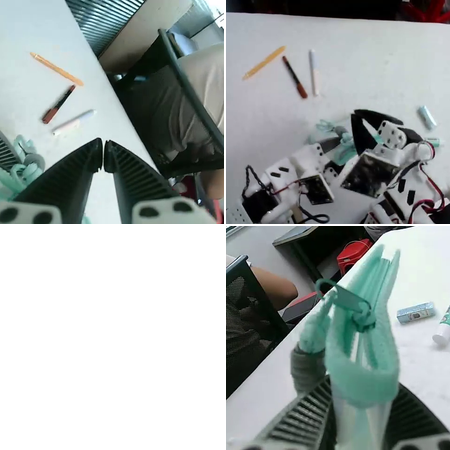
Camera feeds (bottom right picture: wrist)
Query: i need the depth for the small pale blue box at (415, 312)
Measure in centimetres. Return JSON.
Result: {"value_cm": 34.4}
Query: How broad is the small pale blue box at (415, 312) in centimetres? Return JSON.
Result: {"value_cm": 2.1}
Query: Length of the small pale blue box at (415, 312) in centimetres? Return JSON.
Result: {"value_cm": 5.6}
